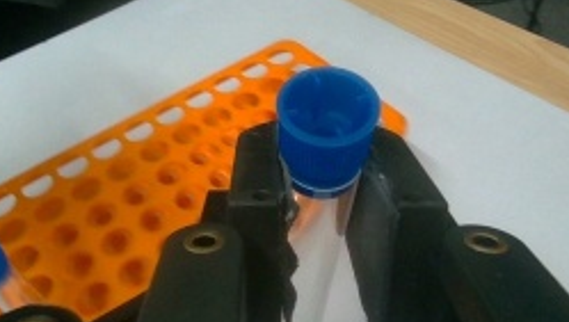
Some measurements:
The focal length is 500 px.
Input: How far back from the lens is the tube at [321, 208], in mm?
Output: Around 82 mm.
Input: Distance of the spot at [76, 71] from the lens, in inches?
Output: It's roughly 17.3 in from the lens.
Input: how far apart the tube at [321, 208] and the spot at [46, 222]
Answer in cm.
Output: It's about 23.3 cm.
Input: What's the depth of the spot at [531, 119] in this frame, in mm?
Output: The spot at [531, 119] sits about 355 mm away.
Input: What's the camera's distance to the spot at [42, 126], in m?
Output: Somewhere near 0.393 m.
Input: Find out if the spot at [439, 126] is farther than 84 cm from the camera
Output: No.
